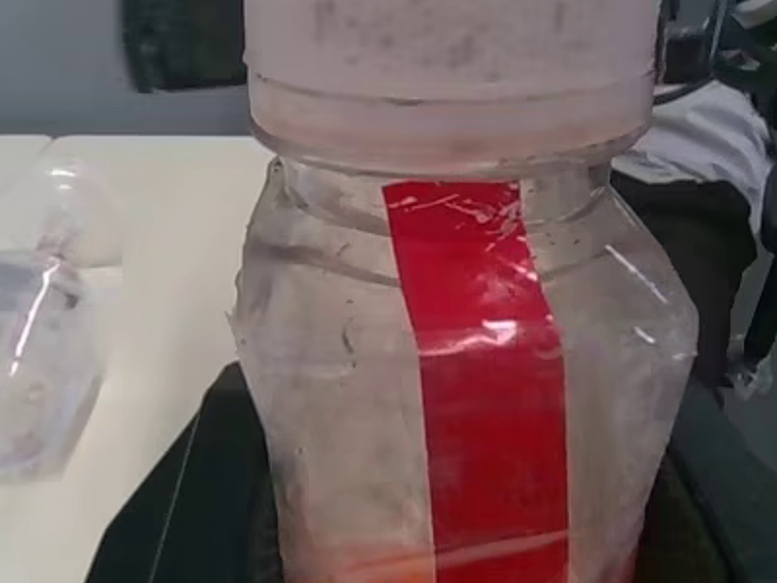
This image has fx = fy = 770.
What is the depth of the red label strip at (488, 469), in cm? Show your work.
Actual size ≈ 1.1 cm
Endpoints: (429, 476), (566, 462)
Apparent size = sqrt((566 - 429)^2 + (476 - 462)^2) = 138 px
Depth = focal length * actual size / apparent size = 770 * 1.1 / 138 = 6.1 cm
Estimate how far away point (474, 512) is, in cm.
6.2
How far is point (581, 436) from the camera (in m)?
0.060
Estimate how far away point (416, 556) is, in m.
0.064
